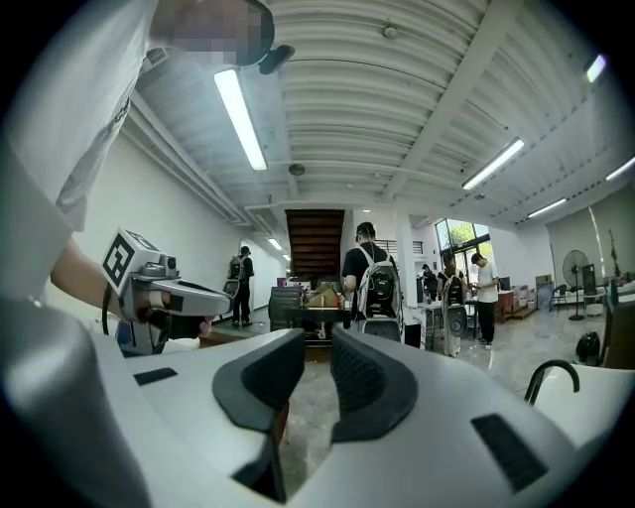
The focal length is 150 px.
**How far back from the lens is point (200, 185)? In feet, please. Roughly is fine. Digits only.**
6

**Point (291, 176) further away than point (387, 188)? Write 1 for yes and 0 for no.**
0

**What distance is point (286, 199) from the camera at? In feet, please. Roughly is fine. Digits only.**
9

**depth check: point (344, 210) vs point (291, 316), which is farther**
point (344, 210)

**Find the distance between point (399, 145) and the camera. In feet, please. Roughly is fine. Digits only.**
5

